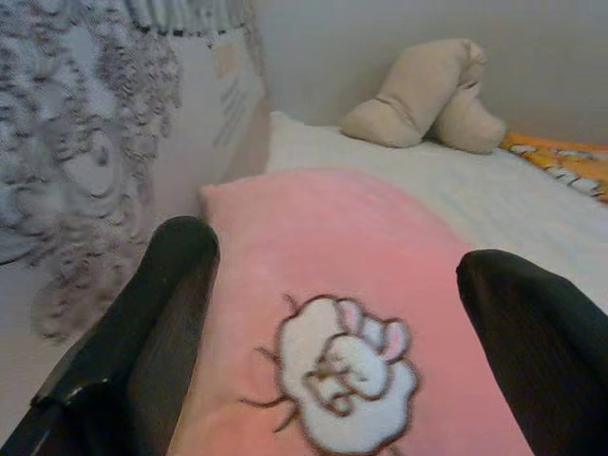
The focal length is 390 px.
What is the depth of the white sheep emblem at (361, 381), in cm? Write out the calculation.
Physical size ~ 7.1 cm
Endpoints: (273, 360), (413, 394)
Apparent size = sqrt((413 - 273)**2 + (394 - 360)**2) = 144 px
Depth = focal length * physical size / apparent size = 390 * 7.1 / 144 = 19.2 cm
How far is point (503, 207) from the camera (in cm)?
76.3
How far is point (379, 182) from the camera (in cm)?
38.1
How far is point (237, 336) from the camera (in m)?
0.21
